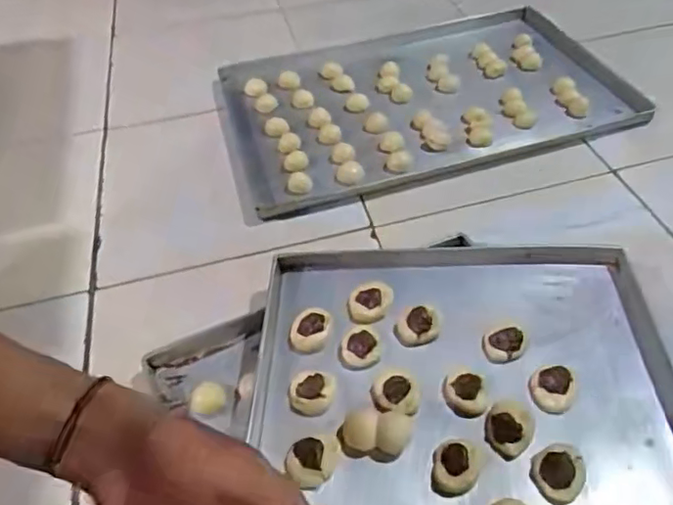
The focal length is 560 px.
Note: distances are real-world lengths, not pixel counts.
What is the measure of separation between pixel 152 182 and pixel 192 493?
816 mm

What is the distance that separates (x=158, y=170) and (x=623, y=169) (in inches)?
31.53

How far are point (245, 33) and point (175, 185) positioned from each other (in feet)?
2.12

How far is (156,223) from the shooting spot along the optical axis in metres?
0.98

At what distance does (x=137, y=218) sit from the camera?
0.99 m

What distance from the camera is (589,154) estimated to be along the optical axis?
34.96 inches

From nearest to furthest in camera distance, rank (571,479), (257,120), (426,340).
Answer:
(571,479) < (426,340) < (257,120)

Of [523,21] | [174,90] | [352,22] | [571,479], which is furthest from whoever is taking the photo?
[174,90]

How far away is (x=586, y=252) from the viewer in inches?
27.69

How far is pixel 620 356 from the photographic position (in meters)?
0.61

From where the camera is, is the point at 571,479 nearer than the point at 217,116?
Yes

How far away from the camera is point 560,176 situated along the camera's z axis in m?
0.86

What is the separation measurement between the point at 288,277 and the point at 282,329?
0.246 feet

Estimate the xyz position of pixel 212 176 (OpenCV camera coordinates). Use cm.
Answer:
(-21.6, -13.5, 100.4)

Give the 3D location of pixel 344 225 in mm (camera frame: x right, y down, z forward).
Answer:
(14, -40, 829)

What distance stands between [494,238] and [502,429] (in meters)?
0.33

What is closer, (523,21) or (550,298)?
(550,298)

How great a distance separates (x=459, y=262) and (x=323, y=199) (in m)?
0.24

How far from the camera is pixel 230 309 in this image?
0.80m

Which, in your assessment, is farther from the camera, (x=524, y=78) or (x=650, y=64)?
(x=650, y=64)

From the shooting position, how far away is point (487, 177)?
87.7cm

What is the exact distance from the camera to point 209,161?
1024 mm

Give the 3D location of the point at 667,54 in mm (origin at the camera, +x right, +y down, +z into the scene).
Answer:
(757, -453, 1231)
